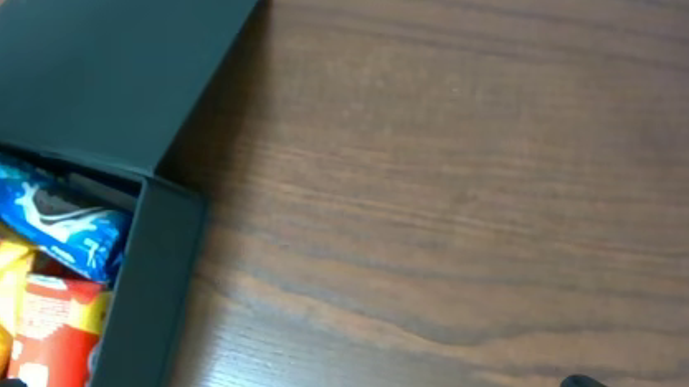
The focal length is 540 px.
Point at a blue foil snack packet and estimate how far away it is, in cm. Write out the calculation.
Location: (57, 217)
Endpoints: (8, 224), (37, 167)
Size in pixels = sqrt((37 - 8)**2 + (224 - 167)**2) = 64 px
Real size ~ 4.0 cm
Depth = focal length * real size / size in pixels = 540 * 4.0 / 64 = 33.8 cm
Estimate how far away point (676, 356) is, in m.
0.28
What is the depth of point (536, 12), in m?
0.32
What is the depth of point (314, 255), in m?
0.34
